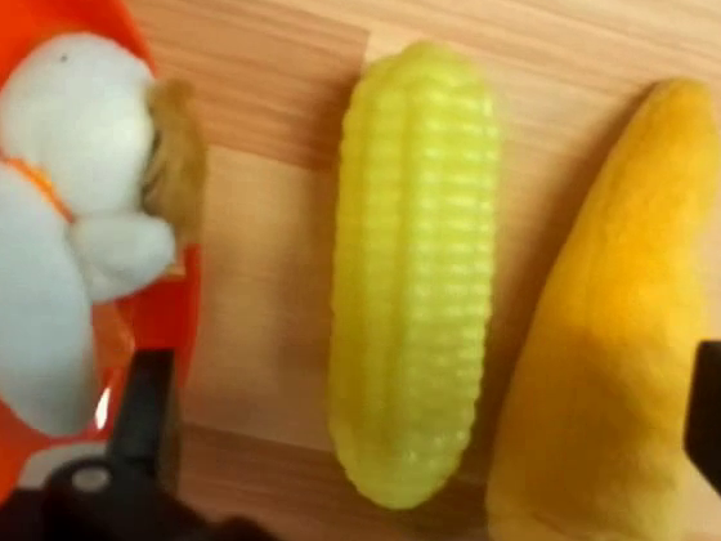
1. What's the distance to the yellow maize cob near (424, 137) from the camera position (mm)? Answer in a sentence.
The yellow maize cob near (424, 137) appears at a camera distance of 179 millimeters.
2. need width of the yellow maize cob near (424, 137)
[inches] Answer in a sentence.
Side to side, the width of the yellow maize cob near (424, 137) is about 1.2 inches.
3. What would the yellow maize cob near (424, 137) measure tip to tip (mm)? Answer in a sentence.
The true length of the yellow maize cob near (424, 137), not its pixel size, is 97 millimeters.
